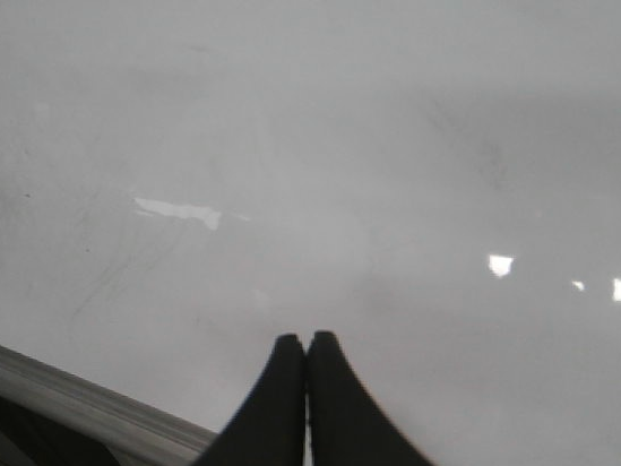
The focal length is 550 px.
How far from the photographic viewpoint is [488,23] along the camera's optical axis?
0.549 feet

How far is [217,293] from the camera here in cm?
20.9

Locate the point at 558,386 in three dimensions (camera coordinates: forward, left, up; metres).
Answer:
(0.164, -0.072, -0.044)

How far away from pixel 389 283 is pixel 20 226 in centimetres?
17.0

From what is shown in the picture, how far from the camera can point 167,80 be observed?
214mm

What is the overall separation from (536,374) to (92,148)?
187 mm

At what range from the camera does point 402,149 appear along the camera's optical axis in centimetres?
17.9

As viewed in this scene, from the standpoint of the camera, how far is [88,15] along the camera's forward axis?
0.229 m

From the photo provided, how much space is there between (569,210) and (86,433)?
0.202m

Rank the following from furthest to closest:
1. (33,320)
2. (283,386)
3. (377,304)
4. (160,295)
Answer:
(33,320) > (160,295) > (377,304) > (283,386)

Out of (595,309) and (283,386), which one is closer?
(283,386)

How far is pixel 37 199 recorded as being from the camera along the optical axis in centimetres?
24.4

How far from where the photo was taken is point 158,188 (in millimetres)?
218

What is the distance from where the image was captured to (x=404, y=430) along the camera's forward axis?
183 millimetres

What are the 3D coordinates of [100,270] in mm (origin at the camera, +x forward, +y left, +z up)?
(231, 88, -16)

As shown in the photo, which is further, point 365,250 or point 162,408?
point 162,408

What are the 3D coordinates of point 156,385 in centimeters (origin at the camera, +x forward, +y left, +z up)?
(22.2, 6.1, -6.1)

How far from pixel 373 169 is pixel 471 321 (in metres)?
0.057

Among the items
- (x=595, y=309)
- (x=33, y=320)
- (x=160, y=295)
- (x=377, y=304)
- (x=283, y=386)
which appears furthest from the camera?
(x=33, y=320)

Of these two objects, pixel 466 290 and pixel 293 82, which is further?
pixel 293 82

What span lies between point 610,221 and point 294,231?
0.097m

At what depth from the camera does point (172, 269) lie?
8.53 inches

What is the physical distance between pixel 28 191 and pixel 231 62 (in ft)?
0.373
